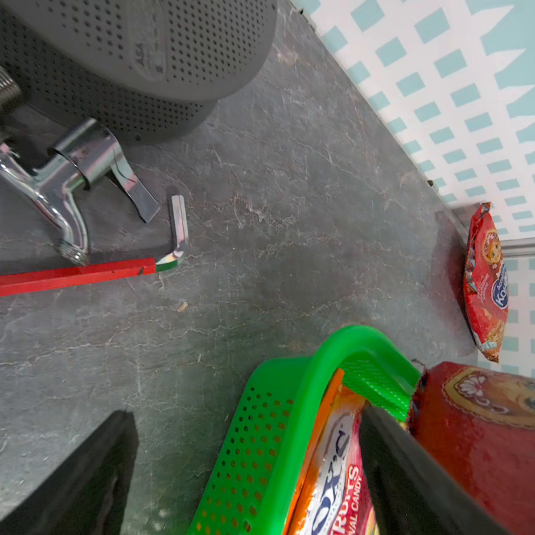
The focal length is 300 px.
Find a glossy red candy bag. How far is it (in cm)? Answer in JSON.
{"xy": [484, 235], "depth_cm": 60.8}
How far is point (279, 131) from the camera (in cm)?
31.0
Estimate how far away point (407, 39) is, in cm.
38.4
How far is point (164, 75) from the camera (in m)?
0.159
